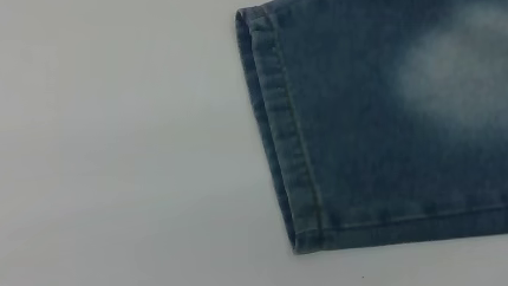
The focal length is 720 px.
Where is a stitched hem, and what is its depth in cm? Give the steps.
Pixel: (258, 45)
Opposite edges: (260, 134), (297, 125)
Apparent size = sqrt((297 - 260)**2 + (134 - 125)**2) = 38 px
Actual size ~ 2.3 cm
Distance from the camera = focal length * actual size / apparent size = 720 * 2.3 / 38 = 43.6 cm
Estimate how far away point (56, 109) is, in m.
0.456
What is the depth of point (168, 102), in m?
0.451
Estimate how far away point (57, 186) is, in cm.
43.2
